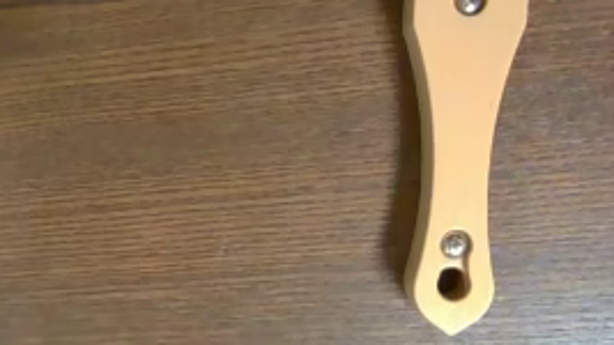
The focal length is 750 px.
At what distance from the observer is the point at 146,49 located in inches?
10.09

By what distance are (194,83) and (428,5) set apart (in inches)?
3.09

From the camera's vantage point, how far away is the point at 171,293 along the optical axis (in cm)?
26.1

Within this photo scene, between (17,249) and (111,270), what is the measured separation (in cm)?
3.6

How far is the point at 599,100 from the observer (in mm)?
271

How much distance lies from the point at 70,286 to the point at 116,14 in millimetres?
98

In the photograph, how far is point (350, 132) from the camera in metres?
0.26

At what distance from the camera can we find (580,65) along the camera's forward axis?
0.27 meters

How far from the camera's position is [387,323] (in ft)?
0.88

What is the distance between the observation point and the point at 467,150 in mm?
253

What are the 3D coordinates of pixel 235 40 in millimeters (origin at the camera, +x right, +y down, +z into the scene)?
(-25, -45, 259)

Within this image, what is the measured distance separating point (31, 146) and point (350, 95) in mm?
113

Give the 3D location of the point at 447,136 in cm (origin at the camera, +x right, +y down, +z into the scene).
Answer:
(4.2, -1.1, 25.2)

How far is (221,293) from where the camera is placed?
0.26 meters

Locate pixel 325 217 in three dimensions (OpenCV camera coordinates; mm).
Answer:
(5, 16, 265)

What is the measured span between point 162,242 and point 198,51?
6.8 centimetres

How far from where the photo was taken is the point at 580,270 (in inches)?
10.78

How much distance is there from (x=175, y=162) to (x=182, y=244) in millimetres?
29
